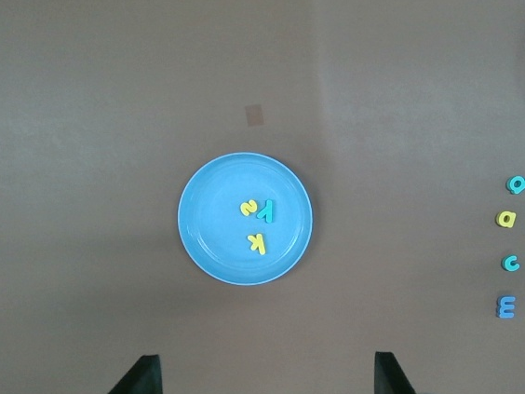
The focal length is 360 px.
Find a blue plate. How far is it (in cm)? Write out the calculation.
Position in the image: (213, 226)
Opposite edges: (178, 218), (312, 218)
Size in the image = 312 - 178 = 134 px
Actual size ~ 19.8 cm
Depth = focal length * actual size / size in the image = 360 * 19.8 / 134 = 53.2 cm
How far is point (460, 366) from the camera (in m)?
0.598
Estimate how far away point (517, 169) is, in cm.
55.1
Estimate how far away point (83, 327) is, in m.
0.578
